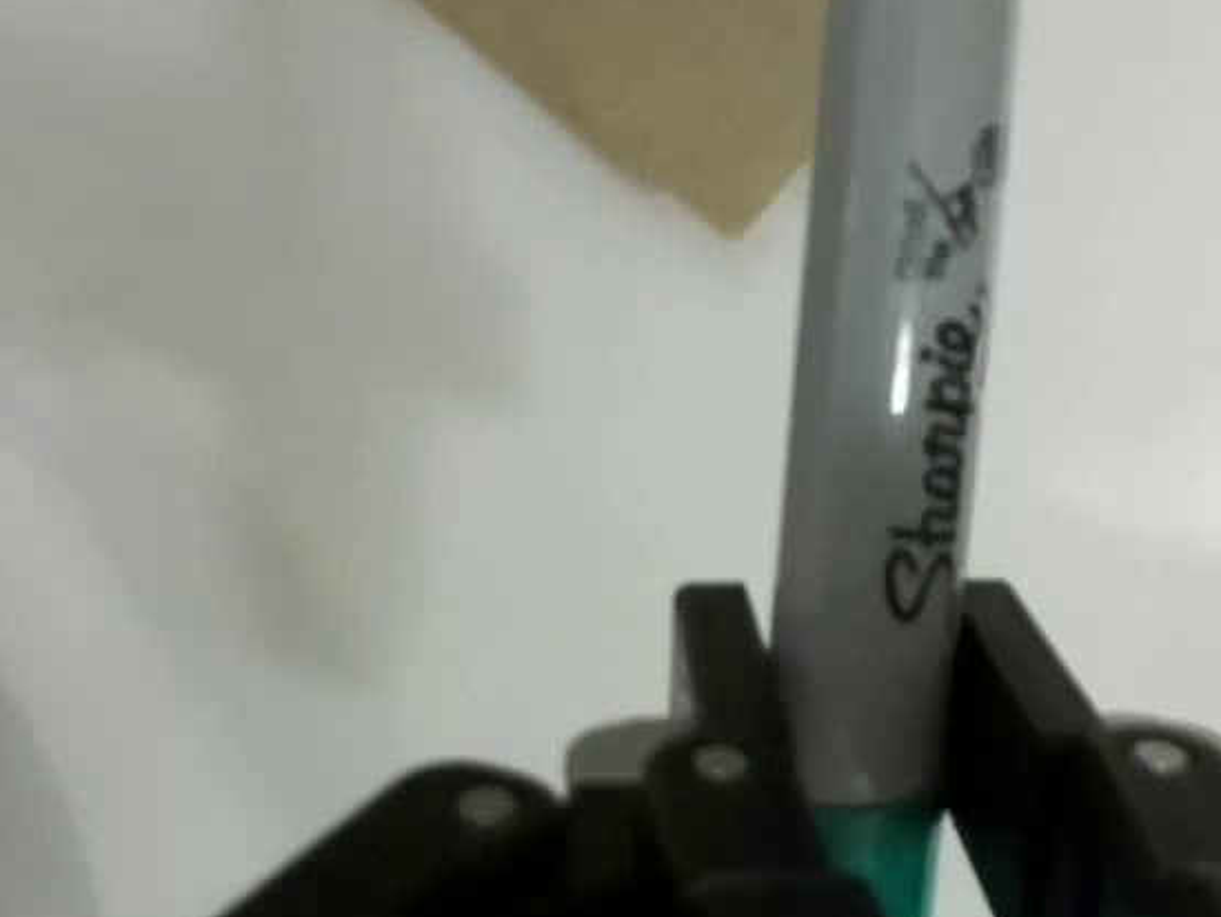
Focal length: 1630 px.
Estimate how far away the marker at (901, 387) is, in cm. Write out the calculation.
Physical size ≈ 1.6 cm
Edge pixels: (795, 378), (979, 395)
Size in pixels = √((979 − 795)² + (395 − 378)²) = 185 px
Distance = focal length × physical size / size in pixels = 1630 × 1.6 / 185 = 14.1 cm
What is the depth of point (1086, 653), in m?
0.24
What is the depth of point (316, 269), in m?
0.23
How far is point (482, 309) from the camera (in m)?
0.23
